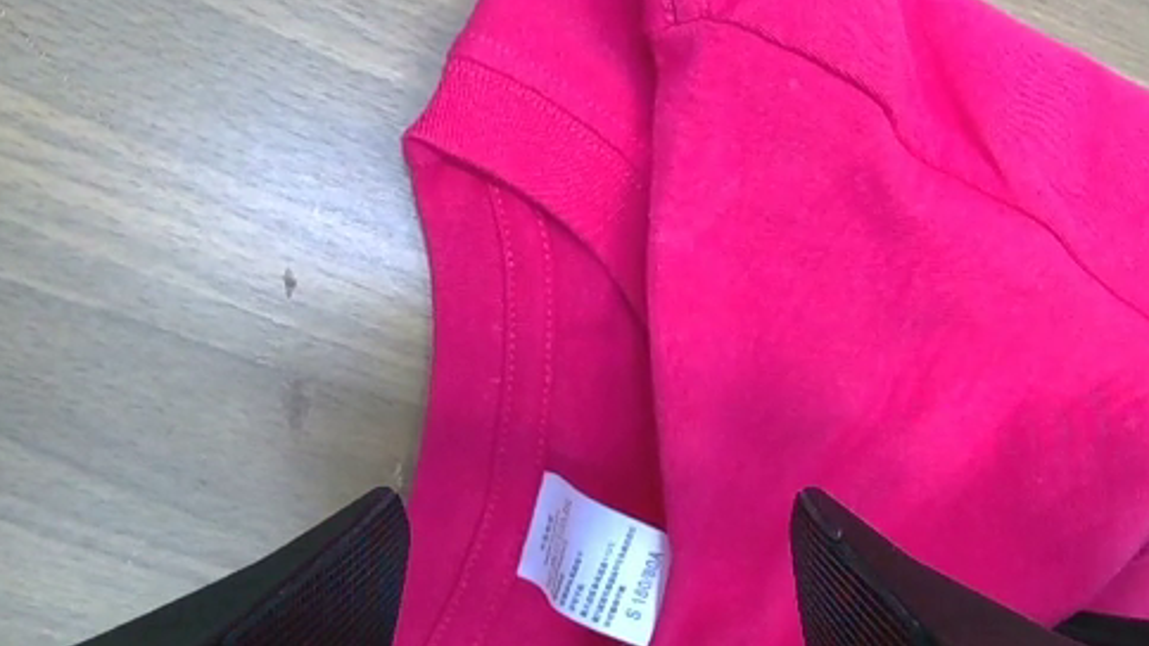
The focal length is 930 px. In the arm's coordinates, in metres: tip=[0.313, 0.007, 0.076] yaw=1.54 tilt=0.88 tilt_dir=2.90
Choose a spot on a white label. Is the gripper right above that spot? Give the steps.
White label: pixel (597, 561)
Where the gripper would land: (538, 459)
Gap right in the picture ~ 0.009 m
Gap up in the picture ~ -0.020 m
Picture right, in the arm's axes = (cos(yaw), sin(yaw)) = (cos(1.54), sin(1.54)) = (0.031, 1.000)
Picture up, in the arm's axes = (-sin(yaw), cos(yaw)) = (-1.000, 0.031)
Move = gap right * picture right + gap up * picture up = 0.009 * (0.031, 1.000) + (-0.020) * (-1.000, 0.031) = (0.020, 0.008) m
Goal = tip + move = (0.313, 0.007) + (0.020, 0.008) = (0.333, 0.015) m
Length of the move = sqrt(0.020**2 + 0.008**2) = 0.022 m
Lined up (within 0.02 m)? 0.022 >= 0.02, so no
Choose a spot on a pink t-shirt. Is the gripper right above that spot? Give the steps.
Pink t-shirt: pixel (782, 219)
Where the gripper would land: (538, 459)
Gap right in the picture ~ 0.054 m
Gap up in the picture ~ 0.055 m
Picture right, in the arm's axes = (cos(yaw), sin(yaw)) = (cos(1.54), sin(1.54)) = (0.031, 1.000)
Picture up, in the arm's axes = (-sin(yaw), cos(yaw)) = (-1.000, 0.031)
Move = gap right * picture right + gap up * picture up = 0.054 * (0.031, 1.000) + 0.055 * (-1.000, 0.031) = (-0.053, 0.056) m
Goal = tip + move = (0.313, 0.007) + (-0.053, 0.056) = (0.260, 0.063) m
Length of the move = sqrt((-0.053)**2 + 0.056**2) = 0.077 m
Lined up (within 0.02 m)? 0.077 >= 0.02, so no
